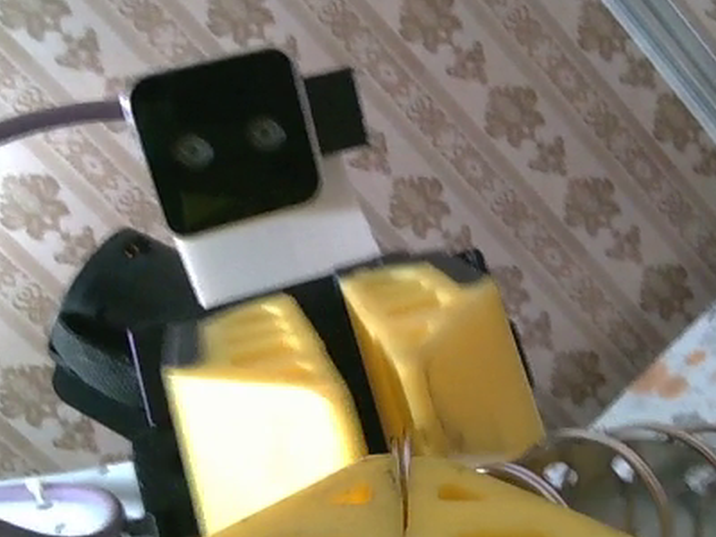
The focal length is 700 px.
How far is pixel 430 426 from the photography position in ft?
0.323

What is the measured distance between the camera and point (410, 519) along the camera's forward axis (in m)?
0.074

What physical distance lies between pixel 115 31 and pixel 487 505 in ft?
2.336

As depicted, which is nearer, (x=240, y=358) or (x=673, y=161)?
(x=240, y=358)

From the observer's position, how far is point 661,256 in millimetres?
784

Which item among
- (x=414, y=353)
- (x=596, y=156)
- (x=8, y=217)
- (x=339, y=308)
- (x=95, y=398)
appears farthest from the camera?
(x=596, y=156)

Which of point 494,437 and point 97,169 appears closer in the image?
point 494,437

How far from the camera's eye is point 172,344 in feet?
0.453

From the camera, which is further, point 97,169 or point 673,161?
point 673,161

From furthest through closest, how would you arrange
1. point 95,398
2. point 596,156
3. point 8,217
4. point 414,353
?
point 596,156 > point 8,217 > point 95,398 > point 414,353

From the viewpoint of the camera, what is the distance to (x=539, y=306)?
0.780 meters

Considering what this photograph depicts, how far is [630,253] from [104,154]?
577 millimetres

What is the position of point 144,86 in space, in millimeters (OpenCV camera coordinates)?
(-52, -44, 170)

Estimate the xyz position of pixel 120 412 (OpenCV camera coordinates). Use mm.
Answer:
(-87, 53, 267)

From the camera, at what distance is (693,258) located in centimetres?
78.8

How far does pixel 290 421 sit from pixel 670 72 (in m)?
0.766

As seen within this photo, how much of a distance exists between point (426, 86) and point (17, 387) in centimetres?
52.5

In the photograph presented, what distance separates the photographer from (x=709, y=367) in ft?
2.172

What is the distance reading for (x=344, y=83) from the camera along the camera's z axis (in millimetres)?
182

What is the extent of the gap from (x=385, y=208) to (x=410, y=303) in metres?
0.619

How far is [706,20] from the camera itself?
26.86 inches

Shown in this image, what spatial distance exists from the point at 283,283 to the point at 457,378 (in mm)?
82

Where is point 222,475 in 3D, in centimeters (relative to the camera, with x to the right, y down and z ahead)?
(-2.1, 3.2, 11.3)
